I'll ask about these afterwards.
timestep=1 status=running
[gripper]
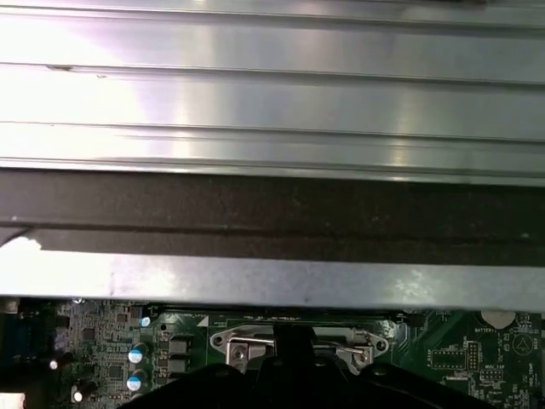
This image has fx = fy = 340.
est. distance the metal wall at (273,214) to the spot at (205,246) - 1.1 centimeters
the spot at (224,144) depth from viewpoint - 23.5 centimeters
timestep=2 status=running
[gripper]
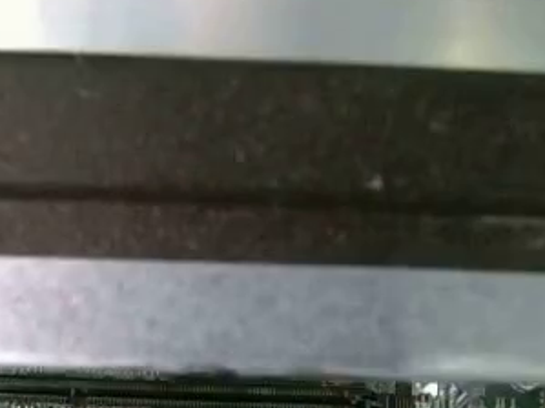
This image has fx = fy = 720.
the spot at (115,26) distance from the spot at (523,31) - 12.6 centimeters
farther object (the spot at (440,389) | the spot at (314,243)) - the spot at (440,389)
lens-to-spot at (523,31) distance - 24.0 centimeters
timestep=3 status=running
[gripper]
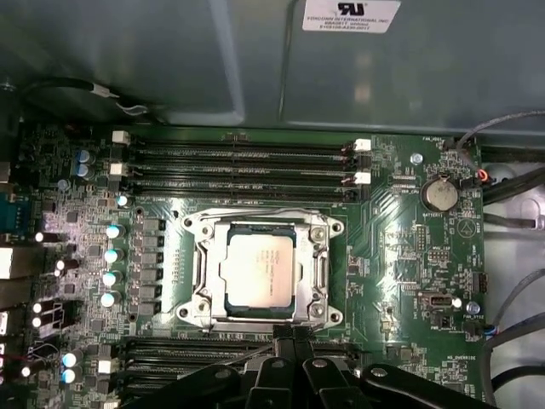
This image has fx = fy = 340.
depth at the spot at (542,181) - 22.6 centimeters
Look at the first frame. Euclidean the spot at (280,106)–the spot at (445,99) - 11.2 centimeters
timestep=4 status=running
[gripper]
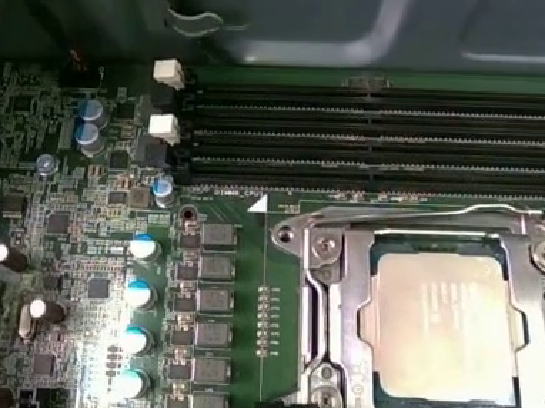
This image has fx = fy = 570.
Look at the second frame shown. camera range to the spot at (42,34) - 22.3 centimeters
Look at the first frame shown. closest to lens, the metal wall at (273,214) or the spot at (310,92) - the metal wall at (273,214)
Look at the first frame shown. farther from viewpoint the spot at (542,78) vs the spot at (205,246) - the spot at (542,78)
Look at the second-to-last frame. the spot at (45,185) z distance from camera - 21.6 centimeters
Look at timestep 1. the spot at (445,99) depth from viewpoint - 22.7 centimeters
